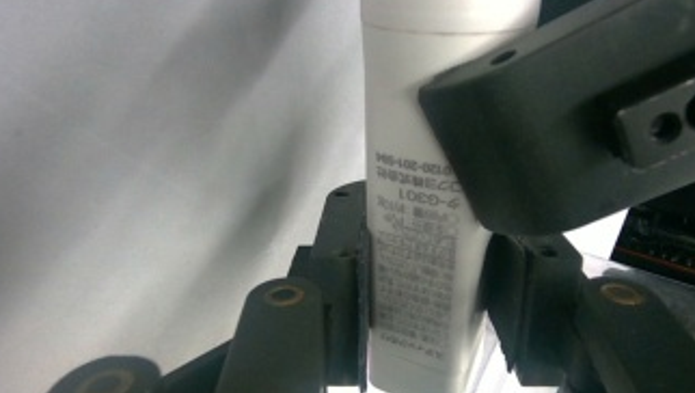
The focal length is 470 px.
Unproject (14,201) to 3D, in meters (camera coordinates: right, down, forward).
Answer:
(-0.054, 0.001, 0.080)

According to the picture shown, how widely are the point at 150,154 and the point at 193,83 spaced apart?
0.054ft

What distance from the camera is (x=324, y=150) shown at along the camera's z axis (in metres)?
0.126

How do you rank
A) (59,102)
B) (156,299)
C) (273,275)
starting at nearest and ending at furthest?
(59,102) < (156,299) < (273,275)

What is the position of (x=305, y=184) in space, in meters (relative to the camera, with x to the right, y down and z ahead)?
(-0.011, -0.003, 0.124)

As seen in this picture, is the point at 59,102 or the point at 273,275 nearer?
the point at 59,102

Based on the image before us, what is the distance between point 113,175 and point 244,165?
2.8cm

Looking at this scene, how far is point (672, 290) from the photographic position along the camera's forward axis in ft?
0.582

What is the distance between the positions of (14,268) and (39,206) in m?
0.011

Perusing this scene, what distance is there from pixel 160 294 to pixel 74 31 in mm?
54

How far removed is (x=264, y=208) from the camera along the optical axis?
117 mm

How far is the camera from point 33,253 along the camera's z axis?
84 mm

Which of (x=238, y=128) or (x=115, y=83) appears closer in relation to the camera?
(x=115, y=83)

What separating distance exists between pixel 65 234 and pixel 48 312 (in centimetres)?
1.5

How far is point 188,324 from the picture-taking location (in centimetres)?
11.0

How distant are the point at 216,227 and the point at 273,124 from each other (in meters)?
0.027

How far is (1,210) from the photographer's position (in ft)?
0.260

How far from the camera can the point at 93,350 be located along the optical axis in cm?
9.6

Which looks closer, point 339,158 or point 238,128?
point 238,128

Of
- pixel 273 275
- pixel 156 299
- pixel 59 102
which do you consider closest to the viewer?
pixel 59 102

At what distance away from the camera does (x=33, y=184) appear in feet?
0.267

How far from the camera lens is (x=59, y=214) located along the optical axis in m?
0.085

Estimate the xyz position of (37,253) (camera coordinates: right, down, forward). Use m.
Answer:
(-0.053, 0.010, 0.085)
